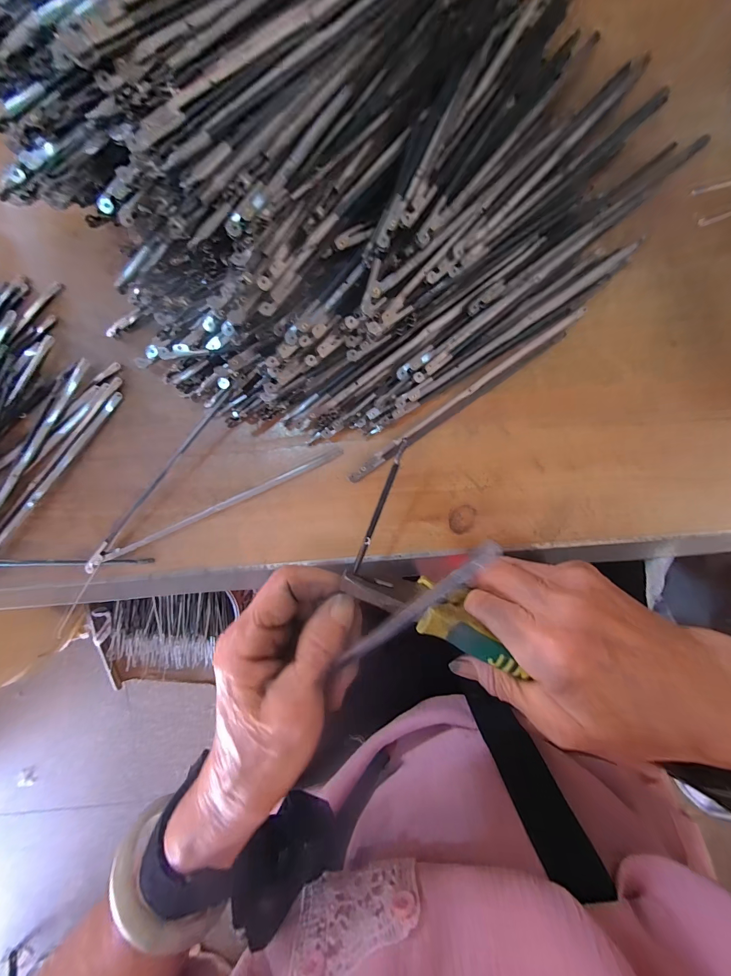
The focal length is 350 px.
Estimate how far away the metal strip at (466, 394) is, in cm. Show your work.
Endpoints: (350, 481), (583, 312)
Real span ≈ 19.2 cm
Apparent span = sqrt((583 - 350)^2 + (481 - 312)^2) = 288 px
Depth = focal length * real span / apparent span = 350 * 19.2 / 288 = 23.3 cm
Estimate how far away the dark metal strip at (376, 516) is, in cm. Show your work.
Endpoints: (404, 441), (353, 575)
Real span ≈ 7.1 cm
Apparent span = sqrt((404 - 353)^2 + (575 - 441)^2) = 143 px
Depth = focal length * real span / apparent span = 350 * 7.1 / 143 = 17.4 cm
